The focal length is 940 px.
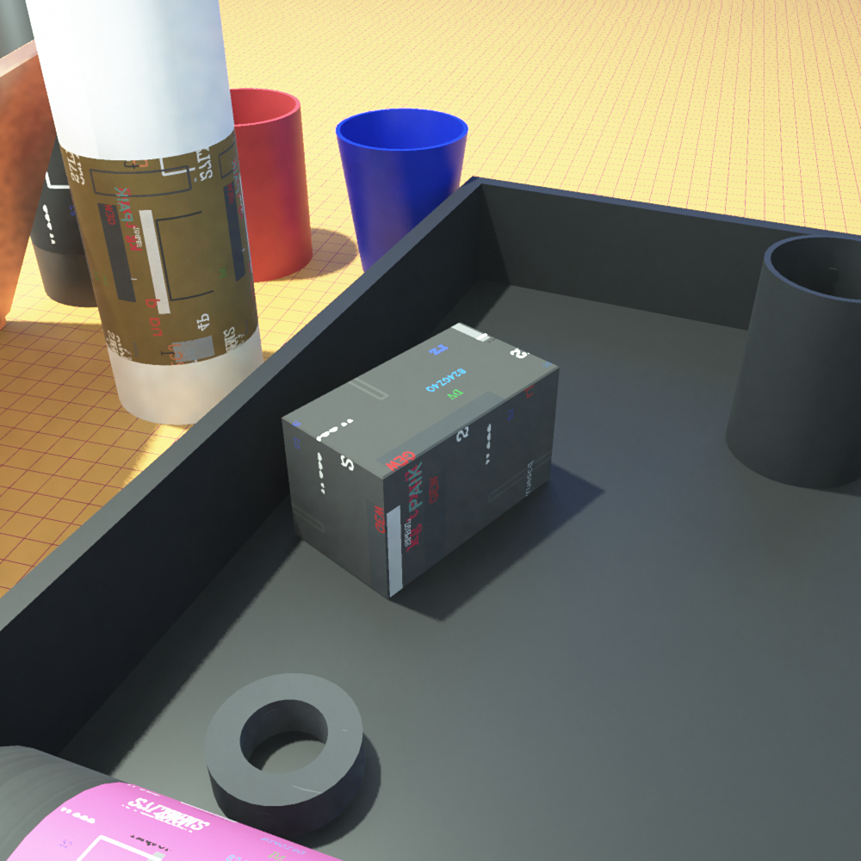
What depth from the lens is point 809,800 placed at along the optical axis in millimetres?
342

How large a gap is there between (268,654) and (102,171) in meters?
0.245

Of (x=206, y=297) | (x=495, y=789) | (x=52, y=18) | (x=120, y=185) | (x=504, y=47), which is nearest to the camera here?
(x=495, y=789)

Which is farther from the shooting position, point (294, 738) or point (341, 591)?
point (341, 591)

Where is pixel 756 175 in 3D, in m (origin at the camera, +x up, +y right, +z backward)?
(0.234, 0.298, -0.862)

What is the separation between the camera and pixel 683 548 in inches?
17.74

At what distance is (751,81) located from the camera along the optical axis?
3.648 feet

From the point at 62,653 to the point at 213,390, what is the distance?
21.6cm

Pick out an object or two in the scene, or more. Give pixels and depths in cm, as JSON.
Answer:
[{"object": "box", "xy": [420, 454], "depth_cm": 39.7}, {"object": "cup", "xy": [398, 175], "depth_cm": 62.4}]

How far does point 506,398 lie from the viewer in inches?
16.96

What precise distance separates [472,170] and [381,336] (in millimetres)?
381

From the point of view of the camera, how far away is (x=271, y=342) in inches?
24.32

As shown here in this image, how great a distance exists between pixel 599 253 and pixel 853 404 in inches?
8.94

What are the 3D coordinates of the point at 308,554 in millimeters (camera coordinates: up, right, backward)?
(-59, -58, -449)

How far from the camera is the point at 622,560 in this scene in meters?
0.444

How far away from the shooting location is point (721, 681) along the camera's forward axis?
15.19 inches

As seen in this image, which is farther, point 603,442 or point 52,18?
point 603,442

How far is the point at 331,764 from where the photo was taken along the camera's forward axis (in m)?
0.333
